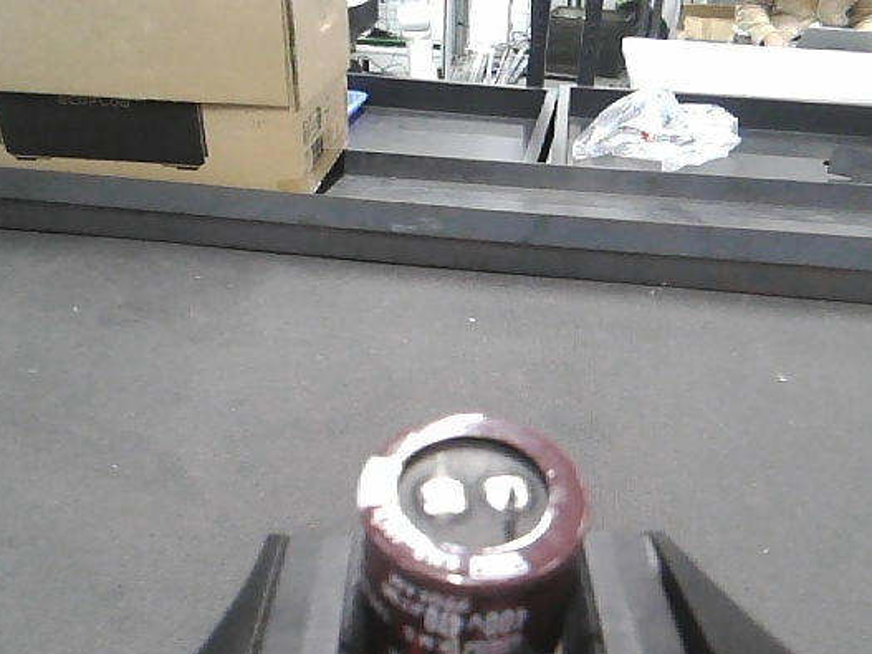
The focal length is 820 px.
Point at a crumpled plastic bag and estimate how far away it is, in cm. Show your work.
Pixel: (656, 125)
Edge pixels: (591, 121), (741, 138)
Size in the image = √((741 − 591)² + (138 − 121)²) = 151 px
Actual size ≈ 29.0 cm
Distance from the camera = focal length × actual size ÷ size in the image = 820 × 29.0 ÷ 151 = 157.5 cm
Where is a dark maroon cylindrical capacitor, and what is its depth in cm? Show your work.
Pixel: (469, 580)
Edge pixels: (365, 589), (576, 576)
Size in the image = √((576 − 365)² + (589 − 576)²) = 211 px
Actual size ≈ 2.7 cm
Distance from the camera = focal length × actual size ÷ size in the image = 820 × 2.7 ÷ 211 = 10.5 cm
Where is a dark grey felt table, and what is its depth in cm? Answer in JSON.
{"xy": [184, 381], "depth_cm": 73.8}
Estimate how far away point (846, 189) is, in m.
1.128
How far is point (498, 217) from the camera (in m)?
0.923
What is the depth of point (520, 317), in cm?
86.0
